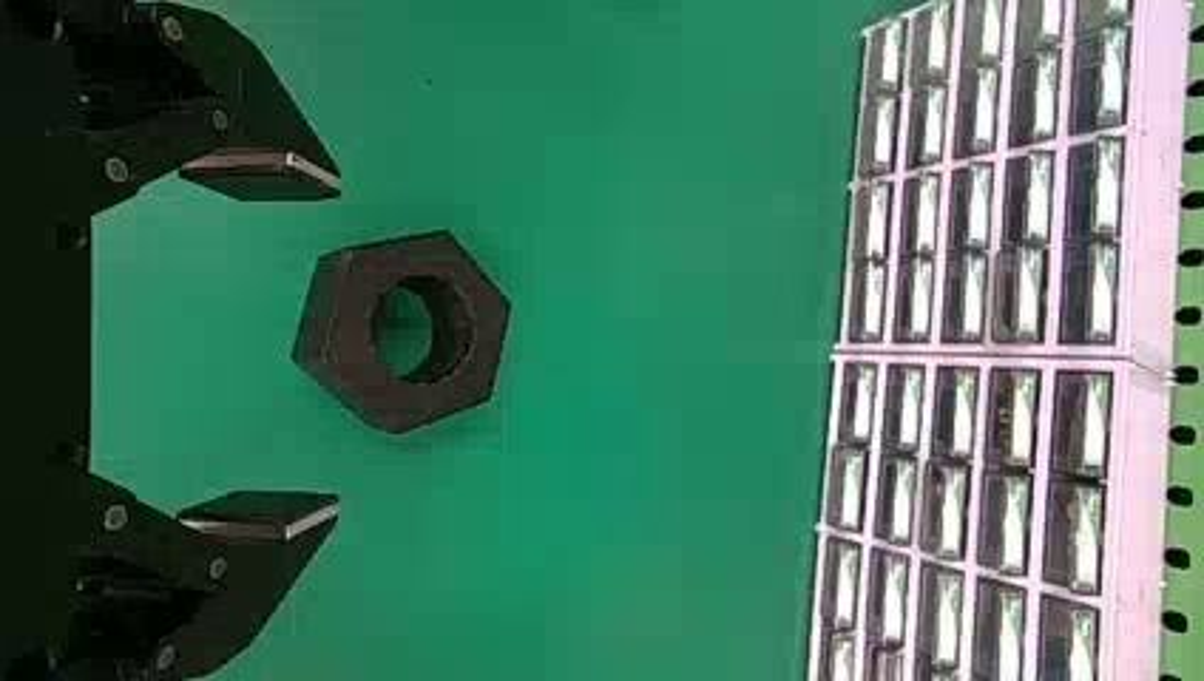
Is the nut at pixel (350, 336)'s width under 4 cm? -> no
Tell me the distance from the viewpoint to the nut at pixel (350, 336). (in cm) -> Maybe 26.1 cm.
